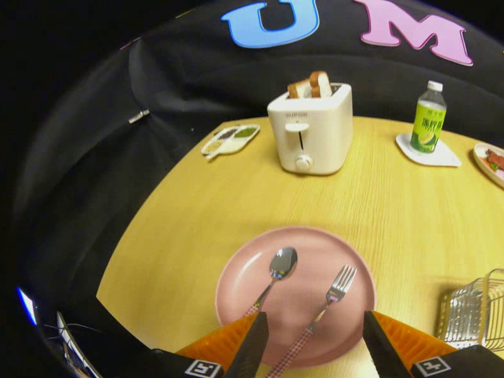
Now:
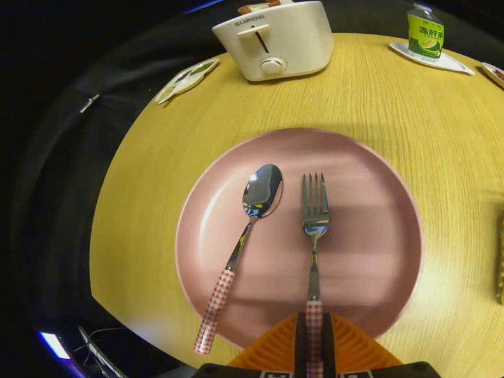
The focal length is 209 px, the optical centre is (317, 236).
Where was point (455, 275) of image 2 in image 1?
hidden
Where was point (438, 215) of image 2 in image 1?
[393, 291]
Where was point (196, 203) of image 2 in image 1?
[236, 262]
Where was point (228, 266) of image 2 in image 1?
[252, 307]
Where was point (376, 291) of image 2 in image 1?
[344, 334]
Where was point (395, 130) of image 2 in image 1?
[376, 231]
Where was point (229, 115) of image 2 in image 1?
[265, 198]
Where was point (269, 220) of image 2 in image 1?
[285, 282]
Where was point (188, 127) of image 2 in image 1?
[230, 196]
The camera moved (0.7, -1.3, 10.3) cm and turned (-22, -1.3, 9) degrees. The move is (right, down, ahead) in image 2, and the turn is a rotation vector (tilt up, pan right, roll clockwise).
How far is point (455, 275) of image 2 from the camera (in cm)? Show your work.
Match in image 1: hidden, so can't triangulate
Estimated depth ≈ 14.3 cm
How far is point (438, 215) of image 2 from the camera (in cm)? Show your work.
Match in image 1: (393, 291)
Lens distortion: too large to triangulate
Estimated depth ≈ 15.3 cm
